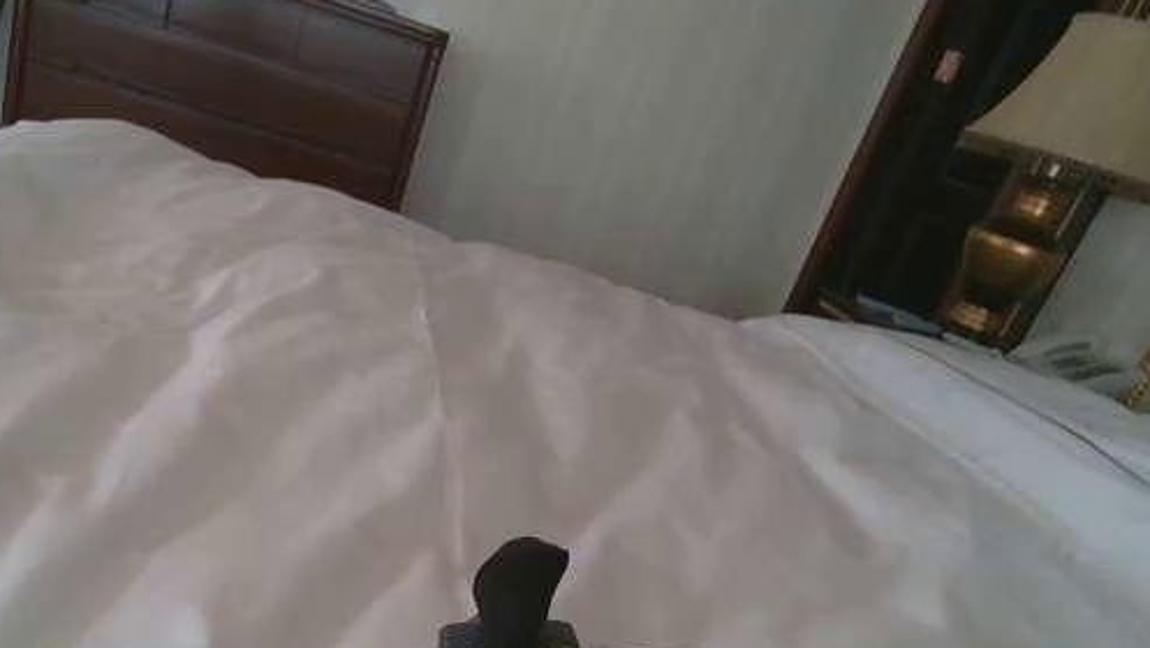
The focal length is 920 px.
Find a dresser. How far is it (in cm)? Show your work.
Position in the image: (269, 70)
Edges: (16, 9), (426, 102)
Apparent size = √((426 − 16)² + (102 − 9)²) = 420 px
Actual size ≈ 113.3 cm
Depth = focal length × actual size ÷ apparent size = 920 × 113.3 ÷ 420 = 248.2 cm
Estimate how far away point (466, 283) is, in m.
1.034
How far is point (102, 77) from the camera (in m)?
2.524
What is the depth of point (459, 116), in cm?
313.5
